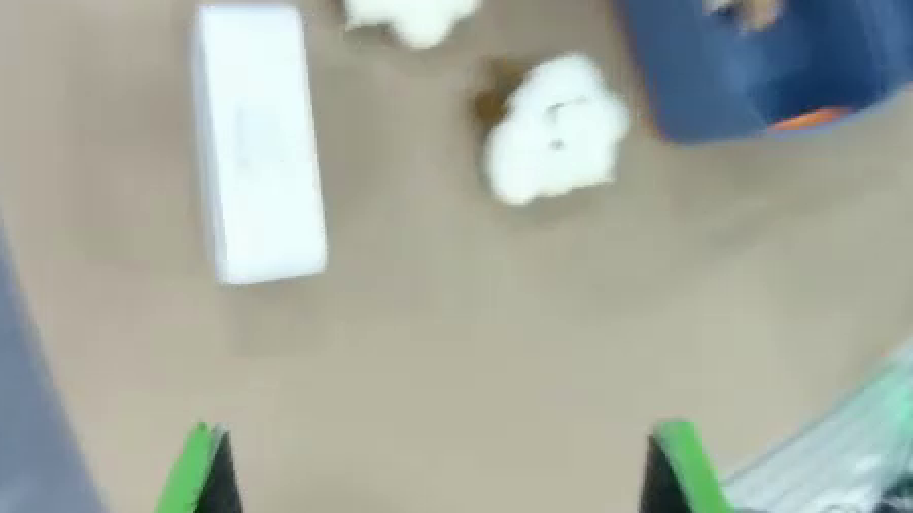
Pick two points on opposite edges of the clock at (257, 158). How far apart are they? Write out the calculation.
True size ~ 13.4 cm
Edges: (240, 2), (271, 280)
Size in pixels = sqrt((271 - 240)**2 + (280 - 2)**2) = 280 px
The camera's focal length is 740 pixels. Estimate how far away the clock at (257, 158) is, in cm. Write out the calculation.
Depth = focal length * true size / size in pixels = 740 * 13.4 / 280 = 35.4 cm
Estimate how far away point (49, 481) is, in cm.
117.7
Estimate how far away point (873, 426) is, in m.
0.769
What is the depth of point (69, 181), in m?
0.370
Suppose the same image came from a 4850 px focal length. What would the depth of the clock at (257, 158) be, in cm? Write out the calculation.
Depth = focal length * true size / size in pixels = 4850 * 13.4 / 280 = 232.1 cm
